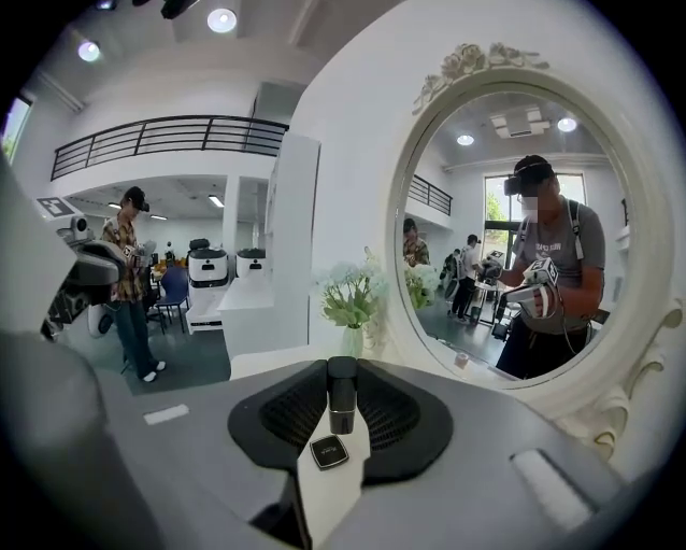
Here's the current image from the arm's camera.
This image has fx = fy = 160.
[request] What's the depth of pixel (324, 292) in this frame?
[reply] ~35.2 centimeters
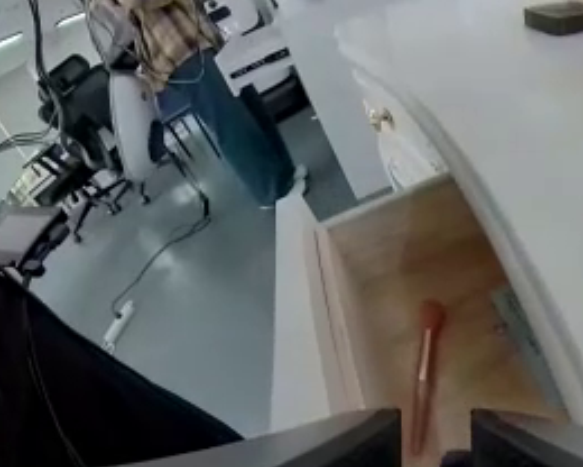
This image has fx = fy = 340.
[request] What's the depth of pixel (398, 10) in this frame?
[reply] ~55.1 centimeters
